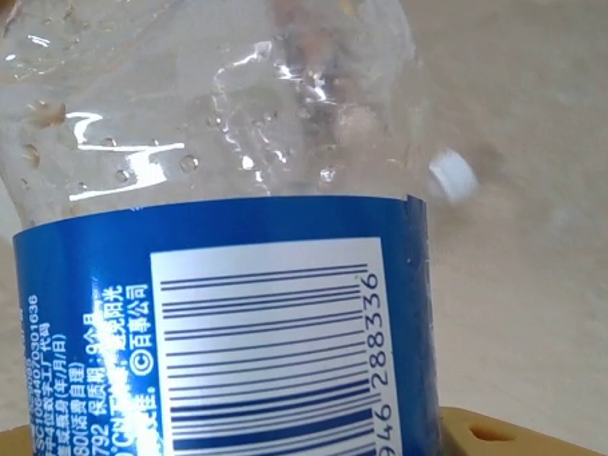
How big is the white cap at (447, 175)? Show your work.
Actual span ≈ 3.1 cm
Edges: (432, 160), (468, 196)
Span in the image = √((468 − 432)² + (196 − 160)²) = 51 px
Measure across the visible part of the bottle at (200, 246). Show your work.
Actual span ≈ 4.8 cm
Edges: (16, 255), (426, 237)
Span in the image = √((426 − 16)² + (255 − 237)²) = 410 px
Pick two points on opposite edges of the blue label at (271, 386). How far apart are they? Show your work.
Actual span ≈ 4.6 cm
Edges: (30, 403), (434, 375)
Span in the image = √((434 − 30)² + (403 − 375)²) = 405 px
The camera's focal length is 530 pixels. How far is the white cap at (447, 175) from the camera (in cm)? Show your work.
Distance from the camera = focal length × actual span ÷ span in the image = 530 × 3.1 ÷ 51 = 32.2 cm
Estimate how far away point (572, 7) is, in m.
0.406
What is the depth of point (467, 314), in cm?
32.4
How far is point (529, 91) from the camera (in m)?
0.383
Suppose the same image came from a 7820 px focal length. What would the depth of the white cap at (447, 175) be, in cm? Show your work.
Distance from the camera = focal length × actual span ÷ span in the image = 7820 × 3.1 ÷ 51 = 475.3 cm
